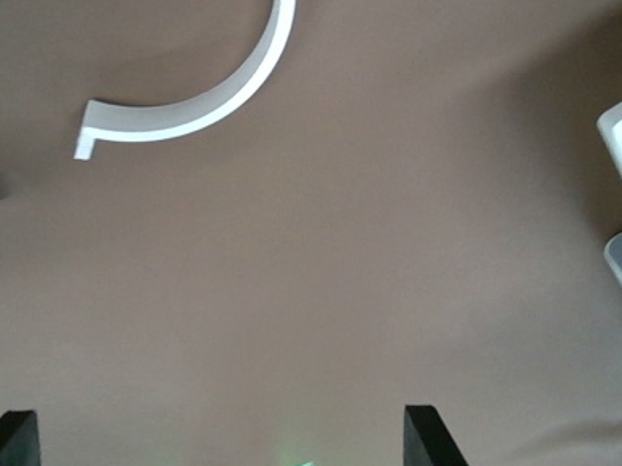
What's the approach distance from the fingertips to the white curved strip near [105, 121], in millimeters? No need to be exact. Leave out the unit. 174
Vertical misalignment, gripper frame, to the white curved strip near [105, 121]: how much and which way, in millimeters? No need to be exact. Leave out the unit. Use signs: + is down. -83
Camera view: the white curved strip near [105, 121] left or right of the gripper? left
